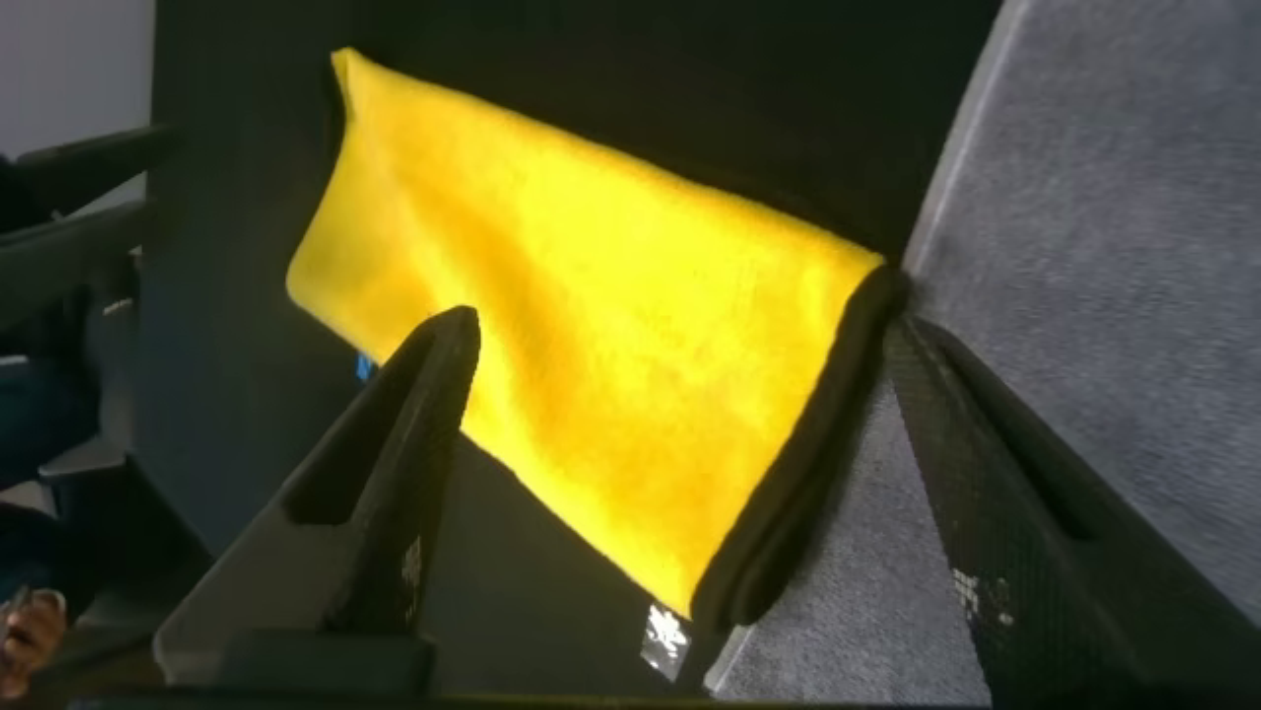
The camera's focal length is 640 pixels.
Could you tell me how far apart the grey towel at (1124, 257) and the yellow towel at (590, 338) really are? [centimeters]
16.5 centimeters
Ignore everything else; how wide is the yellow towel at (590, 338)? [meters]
0.133 meters
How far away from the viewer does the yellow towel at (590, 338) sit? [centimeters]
24.6 centimeters
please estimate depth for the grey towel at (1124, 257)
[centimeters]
15.7 centimeters
